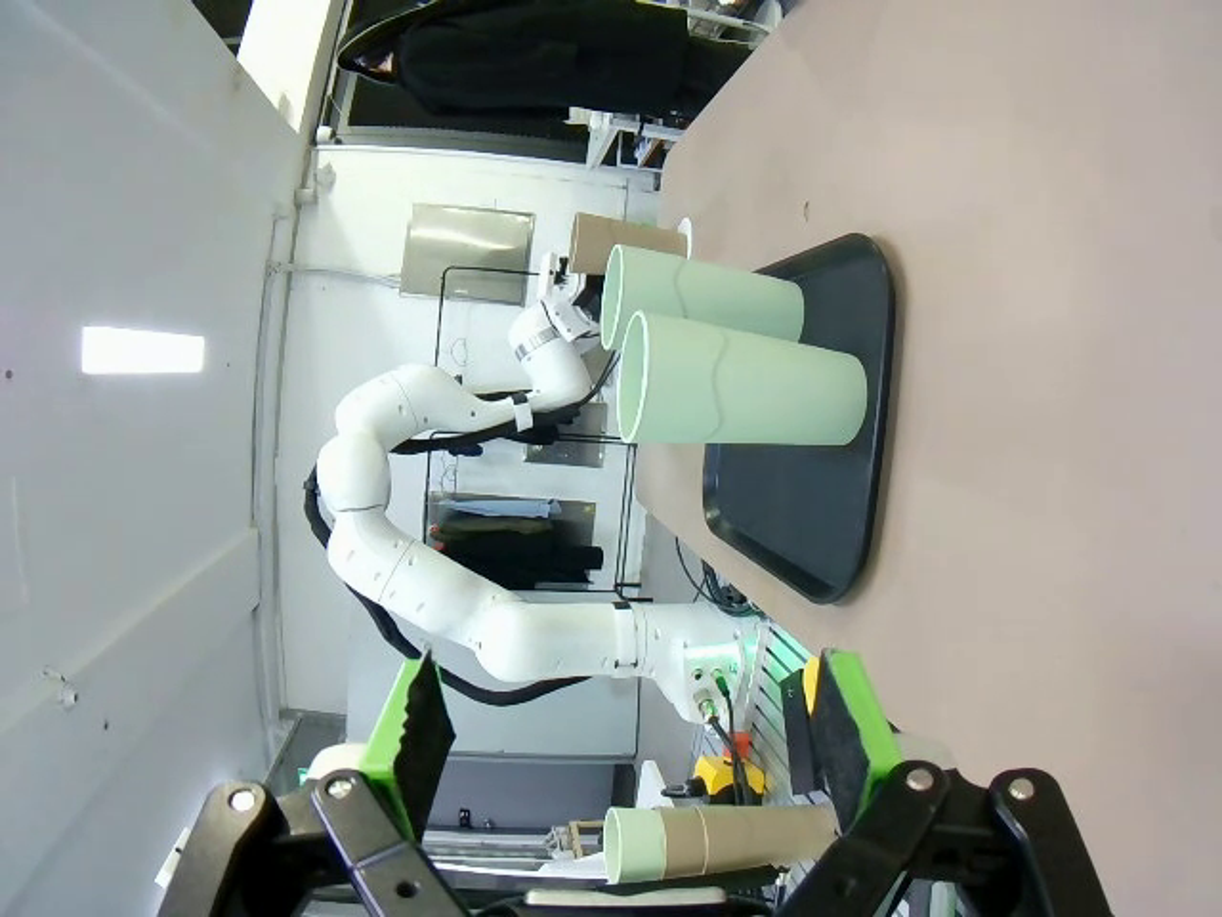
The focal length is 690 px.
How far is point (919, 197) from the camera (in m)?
0.387
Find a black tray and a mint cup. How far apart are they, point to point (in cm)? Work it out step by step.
Black tray: pixel (791, 507), depth ≈ 55.9 cm
Mint cup: pixel (697, 383), depth ≈ 41.6 cm
Offset across the image ≈ 12.5 cm
Depth offset = 55.9 - 41.6 = 14.3 cm
Distance = √(offset across the image² + depth offset²) = √(12.5² + 14.3²) = 19.0 cm
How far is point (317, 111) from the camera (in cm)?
378.2
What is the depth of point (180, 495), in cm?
282.8
